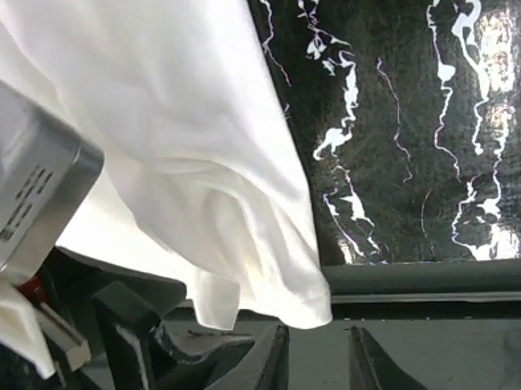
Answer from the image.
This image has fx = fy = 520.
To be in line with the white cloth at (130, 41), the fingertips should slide 0.08 m to the left.
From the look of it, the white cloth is 0.22 m from the camera.
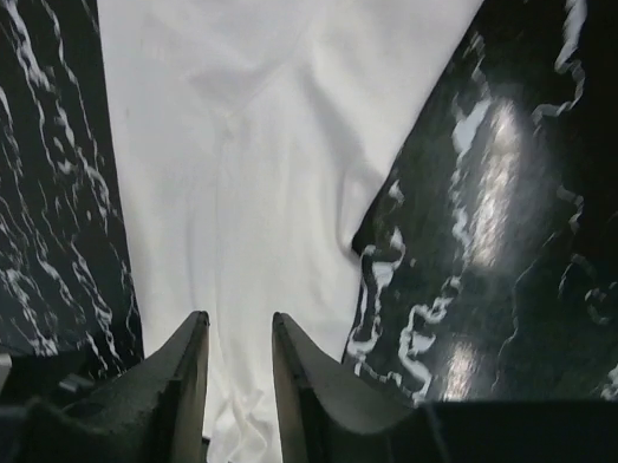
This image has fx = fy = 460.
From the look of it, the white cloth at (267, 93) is 0.27 m from the camera.
